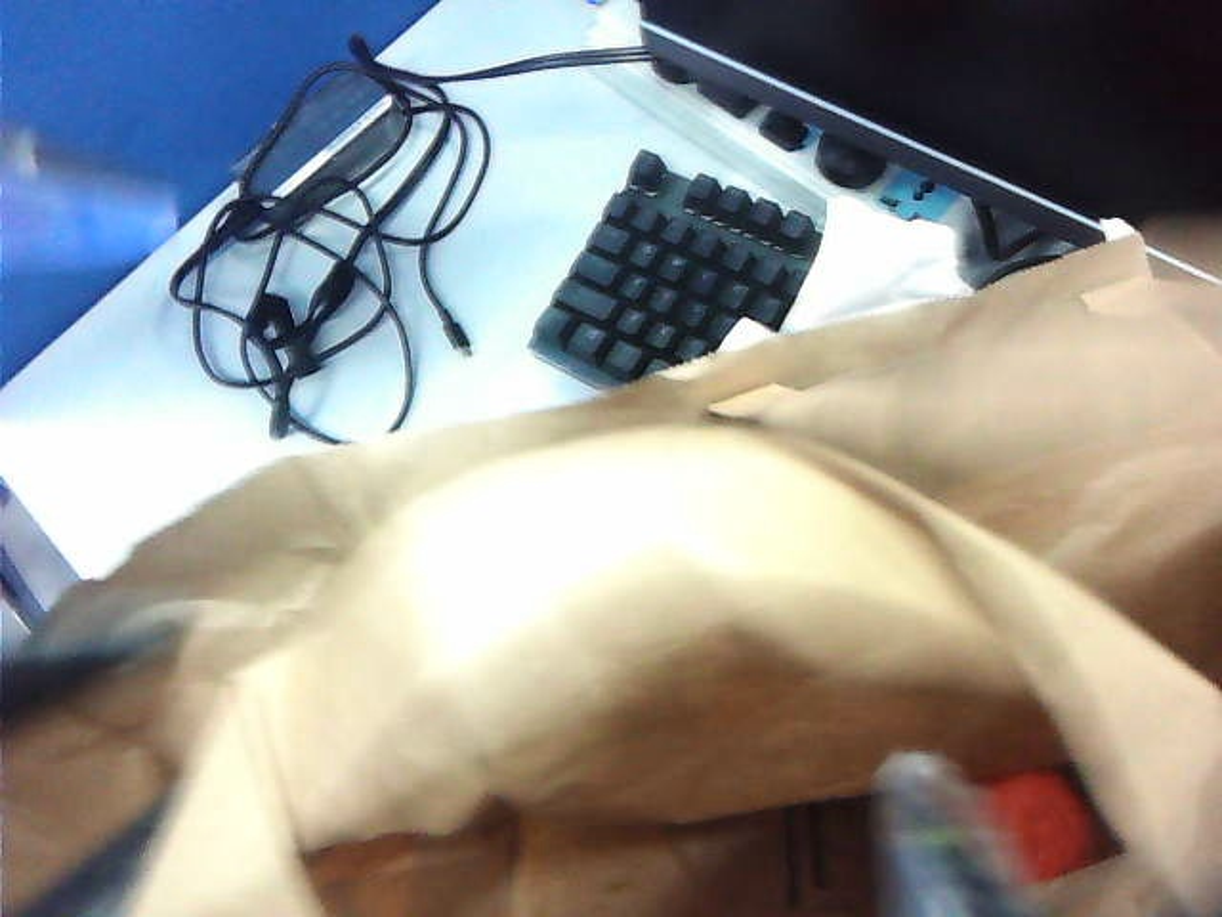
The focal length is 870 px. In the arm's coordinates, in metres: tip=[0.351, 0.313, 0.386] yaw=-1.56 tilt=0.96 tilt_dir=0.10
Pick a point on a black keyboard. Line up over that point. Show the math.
Black keyboard: at (684, 258)
Spot straight below the gripper: (702, 819)
Offset right in the image: about -0.004 m
Offset up in the image: about 0.291 m
Image right, in the arm's axes = (cos(yaw), sin(yaw)) = (cos(-1.56), sin(-1.56)) = (0.011, -1.000)
Image up, in the arm's axes = (-sin(yaw), cos(yaw)) = (1.000, 0.011)
Move = offset right * image right + offset up * image up = -0.004 * (0.011, -1.000) + 0.291 * (1.000, 0.011) = (0.291, 0.007) m
Goal = tip + move = (0.351, 0.313) + (0.291, 0.007) = (0.642, 0.320) m
Length of the move = sqrt(0.291^2 + 0.007^2) = 0.291 m
Lined up before moving (within 0.02 m)? 0.291 >= 0.02, so no
